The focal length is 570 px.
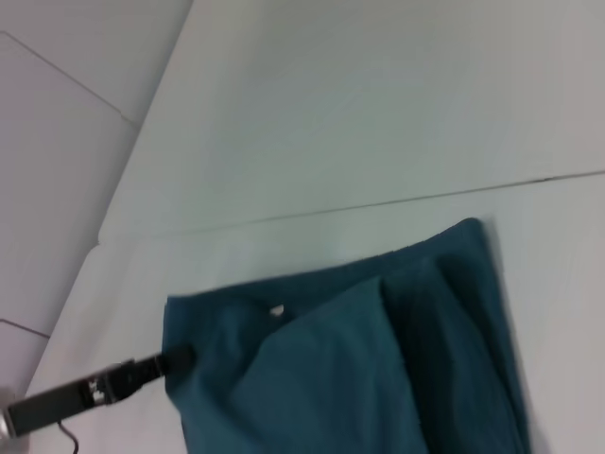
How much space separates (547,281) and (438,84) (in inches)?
9.53

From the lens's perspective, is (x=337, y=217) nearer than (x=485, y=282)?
No

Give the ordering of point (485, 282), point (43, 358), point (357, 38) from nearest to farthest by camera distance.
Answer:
1. point (485, 282)
2. point (357, 38)
3. point (43, 358)

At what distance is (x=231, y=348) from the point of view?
19.57 inches

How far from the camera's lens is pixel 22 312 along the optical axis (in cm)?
84.6

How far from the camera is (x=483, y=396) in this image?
1.214 feet

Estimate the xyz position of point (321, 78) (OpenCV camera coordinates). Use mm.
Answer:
(16, -184, 697)

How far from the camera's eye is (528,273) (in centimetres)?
40.3

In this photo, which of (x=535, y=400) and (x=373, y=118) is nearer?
(x=535, y=400)

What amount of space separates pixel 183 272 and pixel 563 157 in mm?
447

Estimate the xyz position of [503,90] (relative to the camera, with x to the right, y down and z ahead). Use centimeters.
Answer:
(16.8, -12.0, 49.7)

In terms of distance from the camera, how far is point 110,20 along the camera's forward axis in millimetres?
993

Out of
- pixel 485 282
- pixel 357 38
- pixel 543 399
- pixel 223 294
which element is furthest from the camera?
pixel 357 38

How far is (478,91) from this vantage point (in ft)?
1.691

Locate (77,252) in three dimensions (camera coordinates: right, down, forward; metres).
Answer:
(-0.363, 0.036, 0.910)

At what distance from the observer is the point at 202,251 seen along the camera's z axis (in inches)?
27.21

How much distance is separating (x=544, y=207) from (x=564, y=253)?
4.2 cm

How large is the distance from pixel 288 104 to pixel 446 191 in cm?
30.0

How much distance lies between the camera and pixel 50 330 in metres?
0.871

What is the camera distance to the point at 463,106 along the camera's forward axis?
0.519 meters

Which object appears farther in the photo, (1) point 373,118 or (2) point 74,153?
(2) point 74,153

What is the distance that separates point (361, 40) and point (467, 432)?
473 mm

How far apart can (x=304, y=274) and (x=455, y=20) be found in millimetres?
300
